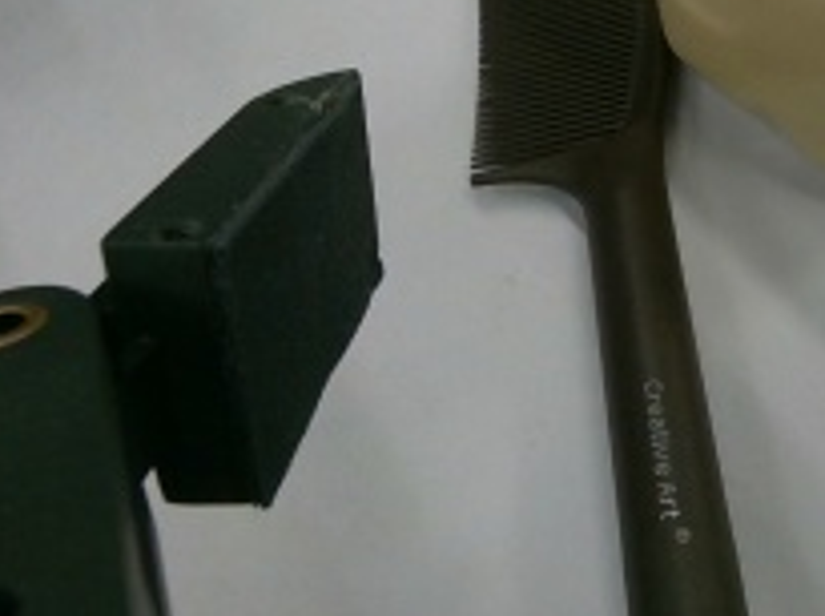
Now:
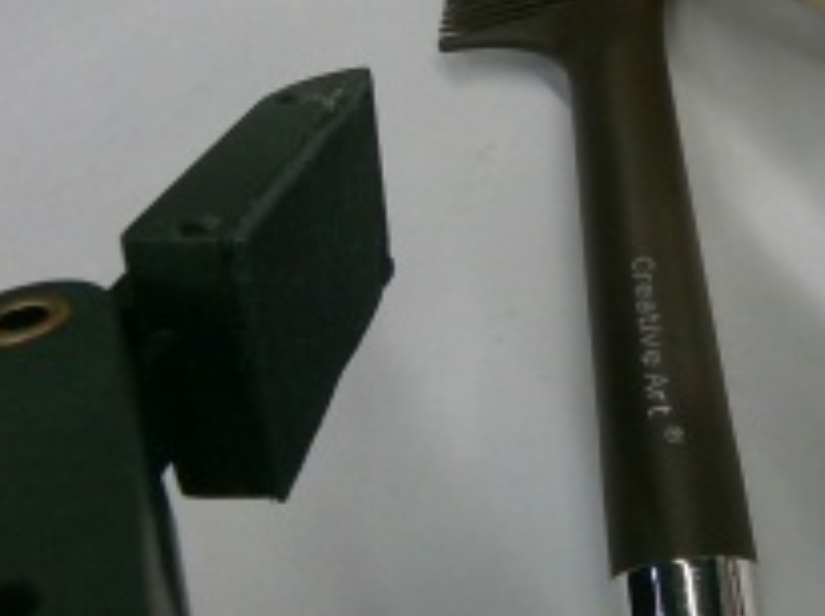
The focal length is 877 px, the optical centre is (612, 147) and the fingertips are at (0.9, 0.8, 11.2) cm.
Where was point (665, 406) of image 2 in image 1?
[675, 511]
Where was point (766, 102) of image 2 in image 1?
[757, 231]
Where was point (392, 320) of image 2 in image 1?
[436, 431]
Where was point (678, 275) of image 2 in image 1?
[682, 394]
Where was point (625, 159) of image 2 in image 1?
[636, 290]
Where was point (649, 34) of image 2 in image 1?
[653, 169]
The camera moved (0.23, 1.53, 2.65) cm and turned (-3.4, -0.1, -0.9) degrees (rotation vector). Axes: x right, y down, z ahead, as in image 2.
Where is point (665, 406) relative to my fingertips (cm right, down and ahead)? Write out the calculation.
In image 1: (675, 511)
Lens distortion: small
With the camera's turn undone = (675, 511) rotated by (3.4, 0.1, 0.9) degrees = (670, 452)
Shift in y = 452 − 406 = 46 px
Pixels from centre = 452 − 147 = 305 px
Depth = (focal length × move down − pixels from centre × move ahead) ÷ shift = (877 × 1.53 − 305 × 2.65) ÷ 46 = (1341.81 − 808.25) ÷ 46 = 533.56 ÷ 46 = 11.6 cm
Right of the camera = (x − centre x) × depth ÷ focal length = (665 − 612) × 11.6 ÷ 877 = 0.7 cm
Down from the camera = (y − centre y) × depth ÷ focal length = (406 − 147) × 11.6 ÷ 877 = 3.4 cm
From the fingertips = (right, down, depth) − fingertips = (0.7, 3.4, 11.6) − (0.9, 0.8, 11.2) = (-0.2, 2.6, 0.4) cm
Between the fingers? no
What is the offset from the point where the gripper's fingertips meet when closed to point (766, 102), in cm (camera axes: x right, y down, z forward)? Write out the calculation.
In image 1: (757, 231)
Lens distortion: small
With the camera's turn undone = (757, 231) rotated by (3.4, 0.1, 0.9) degrees = (757, 181)
Shift in y = 181 − 102 = 79 px
Pixels from centre = 181 − 147 = 34 px
Depth = (focal length × move down − pixels from centre × move ahead) ÷ shift = (877 × 1.53 − 34 × 2.65) ÷ 79 = (1341.81 − 90.1) ÷ 79 = 1251.71 ÷ 79 = 15.8 cm
Right of the camera = (x − centre x) × depth ÷ focal length = (766 − 612) × 15.8 ÷ 877 = 2.8 cm
Down from the camera = (y − centre y) × depth ÷ focal length = (102 − 147) × 15.8 ÷ 877 = -0.8 cm
From the fingertips = (right, down, depth) − fingertips = (2.8, -0.8, 15.8) − (0.9, 0.8, 11.2) = (1.9, -1.6, 4.6) cm
Between the fingers? no
